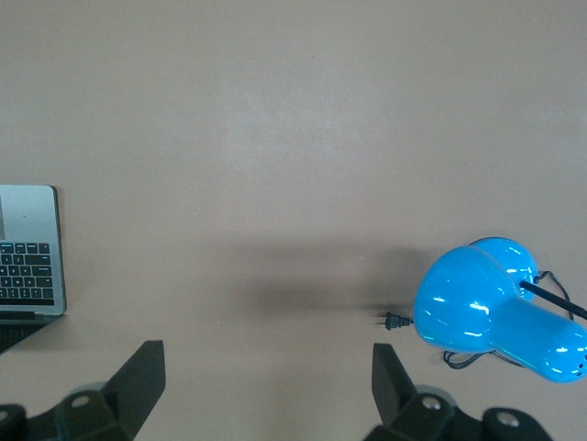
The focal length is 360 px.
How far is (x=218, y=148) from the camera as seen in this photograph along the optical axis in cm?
54.8

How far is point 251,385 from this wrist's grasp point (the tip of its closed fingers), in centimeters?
49.2

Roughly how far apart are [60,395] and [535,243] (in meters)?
0.831

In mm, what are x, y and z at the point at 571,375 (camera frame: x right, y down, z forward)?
(221, 123, 281)

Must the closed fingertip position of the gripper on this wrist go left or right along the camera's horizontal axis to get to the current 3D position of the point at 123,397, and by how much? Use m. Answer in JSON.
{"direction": "left", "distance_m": 0.045}

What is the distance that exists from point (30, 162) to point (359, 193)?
0.519m

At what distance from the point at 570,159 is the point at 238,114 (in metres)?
0.522

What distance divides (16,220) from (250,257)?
0.374m

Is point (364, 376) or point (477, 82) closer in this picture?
point (477, 82)

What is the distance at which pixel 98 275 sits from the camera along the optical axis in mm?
575

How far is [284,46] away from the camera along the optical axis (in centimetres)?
52.8

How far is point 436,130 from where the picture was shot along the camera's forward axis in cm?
54.4

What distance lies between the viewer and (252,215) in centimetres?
56.2

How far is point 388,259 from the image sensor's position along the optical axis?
0.572 metres

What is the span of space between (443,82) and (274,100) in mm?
257

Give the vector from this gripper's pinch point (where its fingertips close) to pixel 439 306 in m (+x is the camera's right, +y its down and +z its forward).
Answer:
(0.153, 0.024, 0.186)

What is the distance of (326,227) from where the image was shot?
565 mm

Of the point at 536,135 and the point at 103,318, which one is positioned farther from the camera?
the point at 103,318

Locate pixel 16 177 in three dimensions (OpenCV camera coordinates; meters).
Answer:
(-0.440, -0.070, 0.554)

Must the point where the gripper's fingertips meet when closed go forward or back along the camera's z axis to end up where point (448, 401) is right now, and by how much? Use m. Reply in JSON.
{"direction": "back", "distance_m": 0.060}

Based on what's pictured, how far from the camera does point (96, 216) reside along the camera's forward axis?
22.14 inches

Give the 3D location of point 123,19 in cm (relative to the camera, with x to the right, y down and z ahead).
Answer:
(-25.6, -30.0, 52.3)

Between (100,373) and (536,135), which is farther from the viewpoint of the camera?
(100,373)

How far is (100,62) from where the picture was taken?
20.90 inches

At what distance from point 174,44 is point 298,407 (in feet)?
2.026
